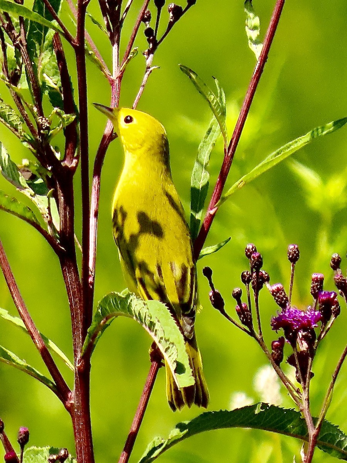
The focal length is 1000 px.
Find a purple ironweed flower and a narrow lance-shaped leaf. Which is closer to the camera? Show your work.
Purple ironweed flower: at (295, 319), depth: about 34.3 cm
Narrow lance-shaped leaf: at (202, 169), depth: about 38.1 cm
Comparison: 34.3 < 38.1
Answer: purple ironweed flower
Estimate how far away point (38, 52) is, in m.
0.339
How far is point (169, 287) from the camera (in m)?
0.431
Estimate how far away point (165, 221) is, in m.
0.466
